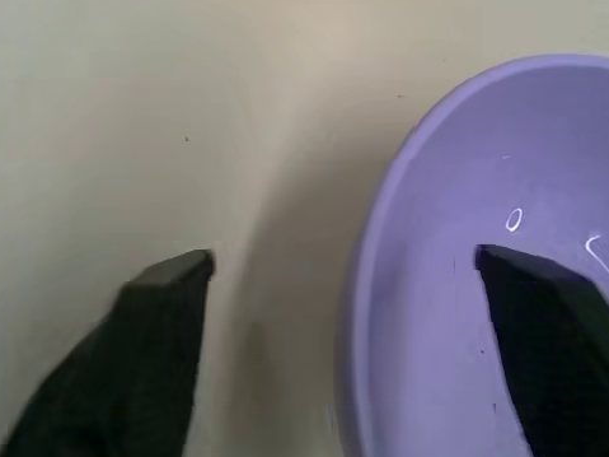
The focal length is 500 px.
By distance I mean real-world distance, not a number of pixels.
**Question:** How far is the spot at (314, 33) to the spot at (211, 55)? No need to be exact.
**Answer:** Just about 3 cm.

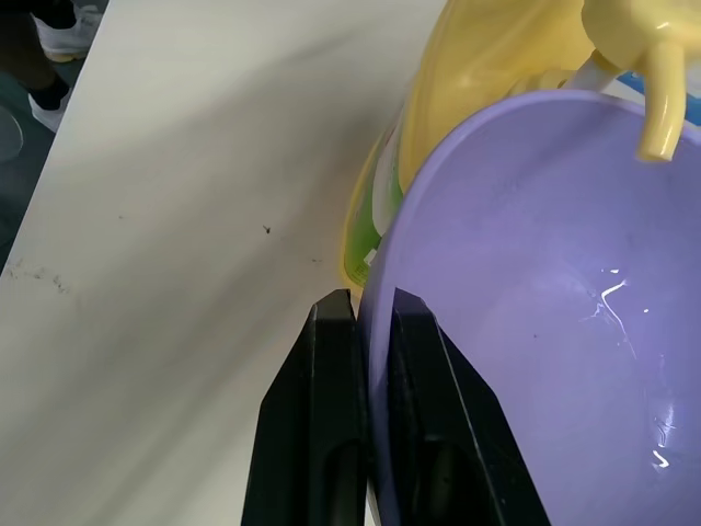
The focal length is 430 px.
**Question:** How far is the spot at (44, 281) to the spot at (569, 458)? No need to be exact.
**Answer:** Just about 28 cm.

